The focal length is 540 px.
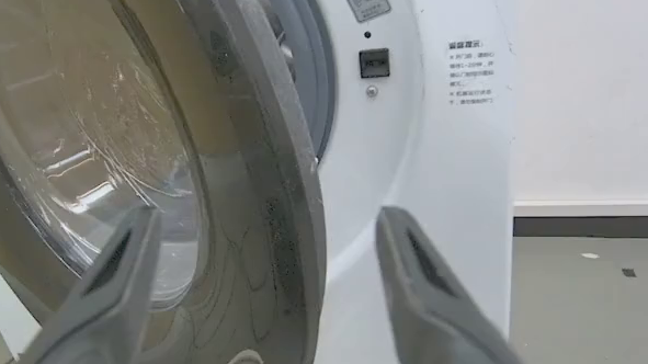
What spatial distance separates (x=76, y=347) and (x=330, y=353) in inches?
19.69

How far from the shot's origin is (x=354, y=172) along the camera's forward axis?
470mm

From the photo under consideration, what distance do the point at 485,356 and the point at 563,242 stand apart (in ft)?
3.313

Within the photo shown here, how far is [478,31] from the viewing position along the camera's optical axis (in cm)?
38.2

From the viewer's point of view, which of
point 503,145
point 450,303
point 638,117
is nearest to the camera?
point 450,303

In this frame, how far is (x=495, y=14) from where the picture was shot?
375 millimetres

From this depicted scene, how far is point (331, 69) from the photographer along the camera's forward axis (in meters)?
0.436

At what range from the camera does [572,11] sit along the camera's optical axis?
845mm

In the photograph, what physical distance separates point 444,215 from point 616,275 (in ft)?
1.963

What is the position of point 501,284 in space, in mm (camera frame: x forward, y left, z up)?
(472, -150, -88)

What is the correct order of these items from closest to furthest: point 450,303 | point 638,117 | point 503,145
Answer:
point 450,303, point 503,145, point 638,117

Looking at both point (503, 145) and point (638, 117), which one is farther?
point (638, 117)

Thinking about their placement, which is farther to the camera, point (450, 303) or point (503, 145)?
point (503, 145)

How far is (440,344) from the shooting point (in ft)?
0.272

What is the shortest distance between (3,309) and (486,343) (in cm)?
71.8

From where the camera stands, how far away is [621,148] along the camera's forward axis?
36.17 inches

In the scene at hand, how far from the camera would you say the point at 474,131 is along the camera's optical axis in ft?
1.359

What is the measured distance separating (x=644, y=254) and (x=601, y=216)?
88 mm

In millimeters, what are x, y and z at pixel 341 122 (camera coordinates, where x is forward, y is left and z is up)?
(453, -14, 49)

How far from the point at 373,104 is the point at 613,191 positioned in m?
0.684

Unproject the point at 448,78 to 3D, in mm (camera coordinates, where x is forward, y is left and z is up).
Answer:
(400, -89, 74)

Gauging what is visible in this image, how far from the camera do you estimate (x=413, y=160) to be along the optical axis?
439 millimetres
